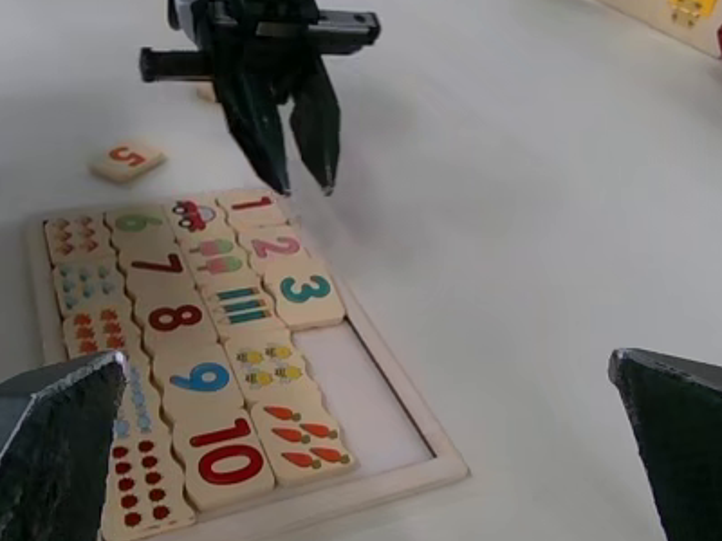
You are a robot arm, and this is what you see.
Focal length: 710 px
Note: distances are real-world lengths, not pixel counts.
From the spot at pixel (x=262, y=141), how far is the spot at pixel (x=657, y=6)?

19.8 in

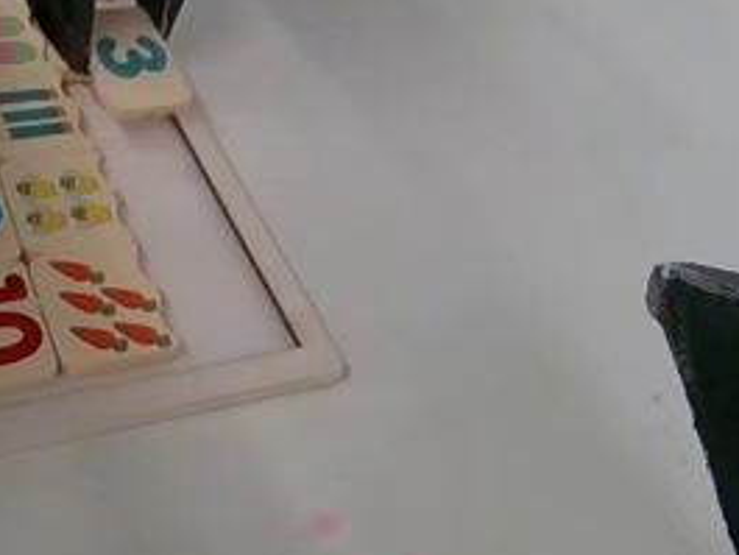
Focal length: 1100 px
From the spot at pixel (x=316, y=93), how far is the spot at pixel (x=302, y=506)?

5.8 in

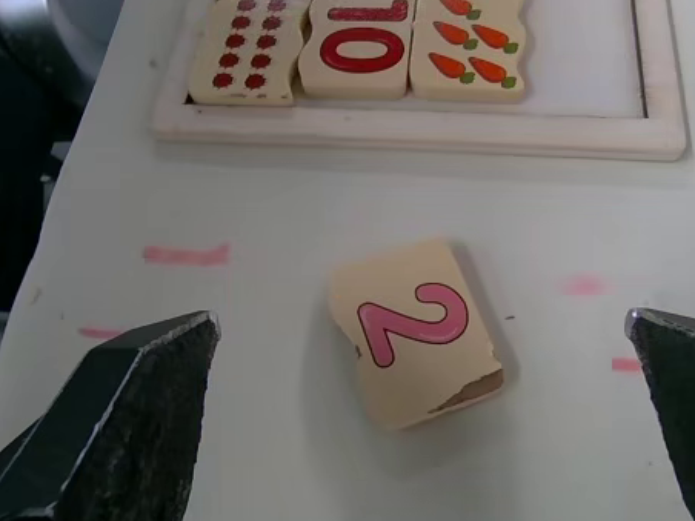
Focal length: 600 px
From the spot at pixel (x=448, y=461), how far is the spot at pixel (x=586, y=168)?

2.9 in

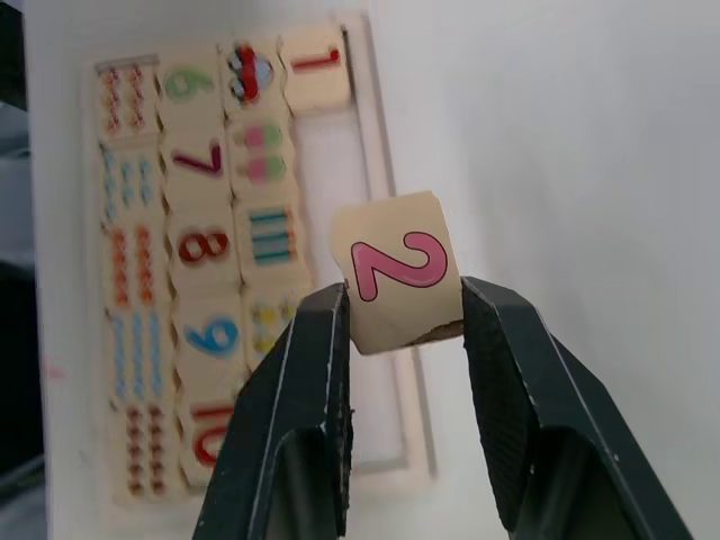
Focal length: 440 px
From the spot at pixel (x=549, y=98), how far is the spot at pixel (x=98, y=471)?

9.4 in

